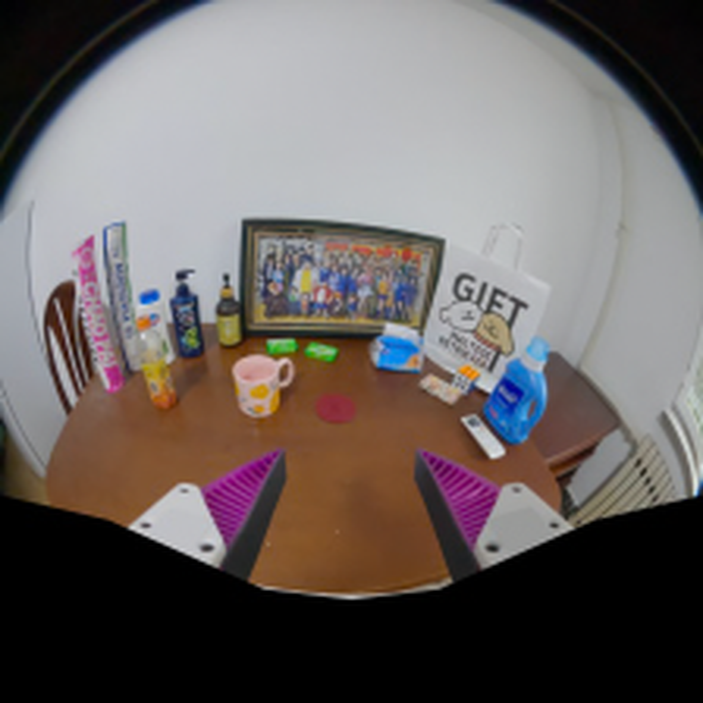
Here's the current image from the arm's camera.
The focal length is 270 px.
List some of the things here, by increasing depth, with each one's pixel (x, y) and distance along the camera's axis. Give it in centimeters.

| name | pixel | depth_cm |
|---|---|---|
| orange drink bottle | [158, 378] | 45.8 |
| pink mug | [258, 381] | 49.5 |
| blue detergent bottle | [516, 403] | 53.8 |
| white remote control | [472, 425] | 58.3 |
| red round coaster | [334, 409] | 59.5 |
| dark blue pump bottle | [186, 324] | 61.4 |
| white gift bag | [484, 315] | 66.8 |
| dark glass bottle | [227, 309] | 67.7 |
| blue tissue pack | [390, 353] | 73.8 |
| green small packet | [274, 346] | 74.1 |
| green small packet | [321, 353] | 74.8 |
| framed group photo | [296, 277] | 77.4 |

